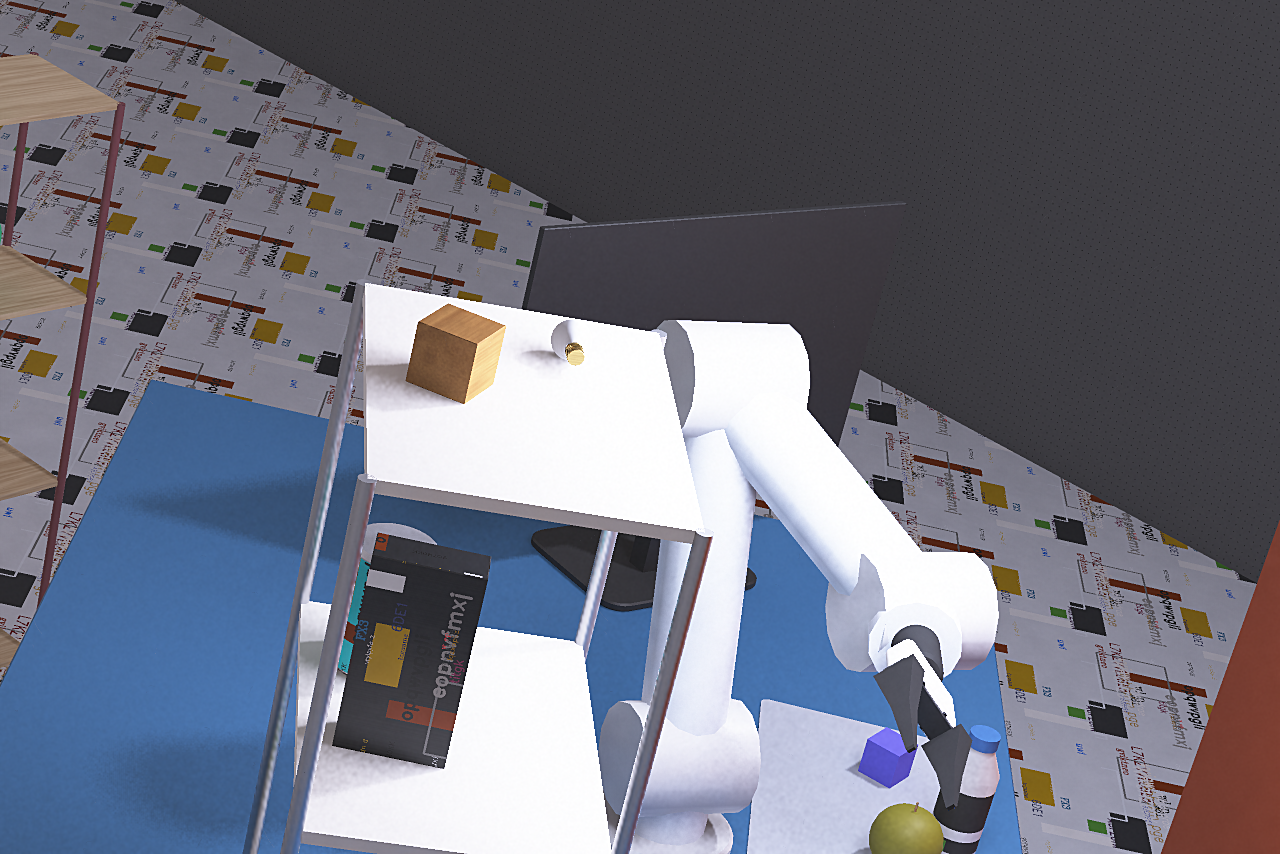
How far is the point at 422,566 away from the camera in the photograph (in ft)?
7.067

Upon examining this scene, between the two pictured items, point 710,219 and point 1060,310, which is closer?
point 710,219

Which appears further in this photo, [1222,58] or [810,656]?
[1222,58]

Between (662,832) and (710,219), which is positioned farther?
(710,219)

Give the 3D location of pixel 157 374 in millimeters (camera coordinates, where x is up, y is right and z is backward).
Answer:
(91, -839, -5085)

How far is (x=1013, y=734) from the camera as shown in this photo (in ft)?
15.138

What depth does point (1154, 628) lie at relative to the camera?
16.625ft

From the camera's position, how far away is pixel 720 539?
2.622m

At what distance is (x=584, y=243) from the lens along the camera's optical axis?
2.972 metres

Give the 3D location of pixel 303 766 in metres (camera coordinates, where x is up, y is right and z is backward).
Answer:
(-0.241, -0.239, -2.080)

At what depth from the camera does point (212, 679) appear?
2.843 metres

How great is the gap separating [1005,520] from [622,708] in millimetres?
2737

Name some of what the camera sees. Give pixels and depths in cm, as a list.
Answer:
- block (455,353): 211.9 cm
- bulb (571,341): 222.1 cm

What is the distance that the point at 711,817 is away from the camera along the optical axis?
275.5 centimetres

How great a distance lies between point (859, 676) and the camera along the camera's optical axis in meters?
3.143

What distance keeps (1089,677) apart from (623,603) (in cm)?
187.4

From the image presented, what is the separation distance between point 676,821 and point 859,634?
0.881 feet

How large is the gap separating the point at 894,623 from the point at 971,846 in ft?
1.298
